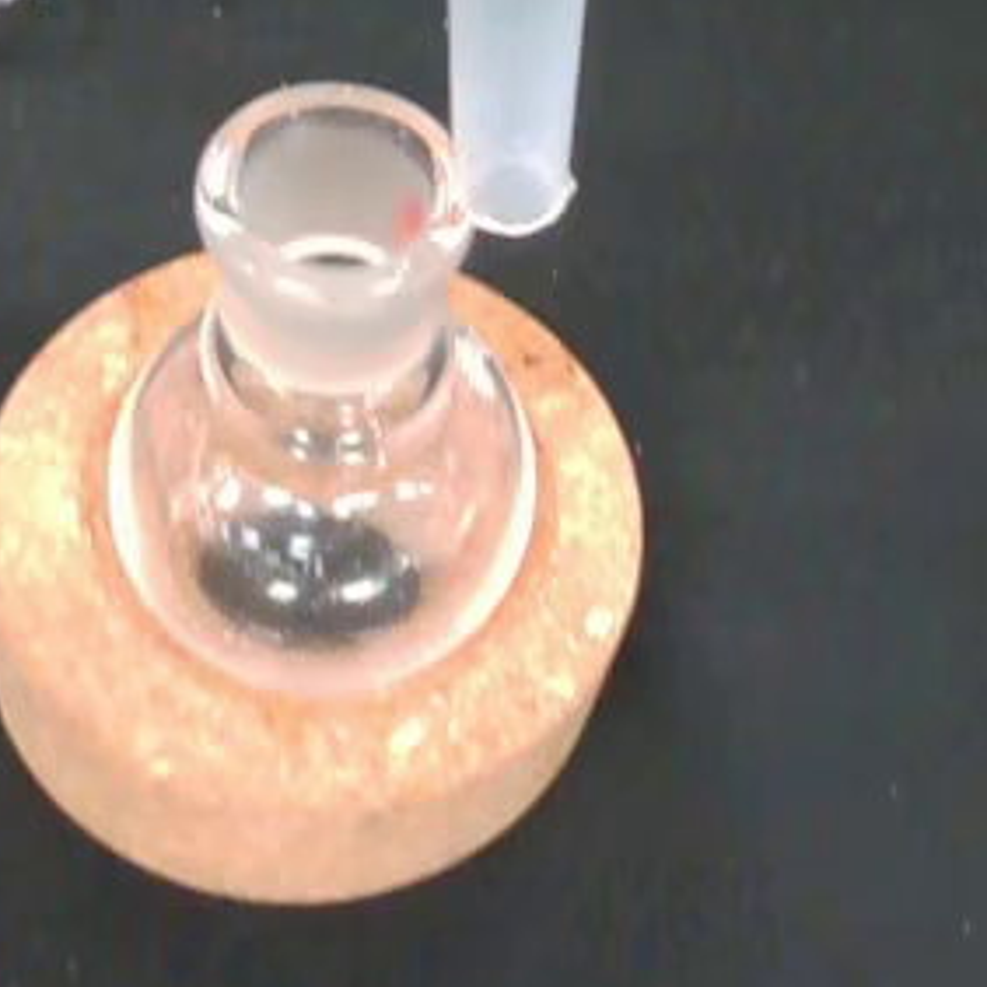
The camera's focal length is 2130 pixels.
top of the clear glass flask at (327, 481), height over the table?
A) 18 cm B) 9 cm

B

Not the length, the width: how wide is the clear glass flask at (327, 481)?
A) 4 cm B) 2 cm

A

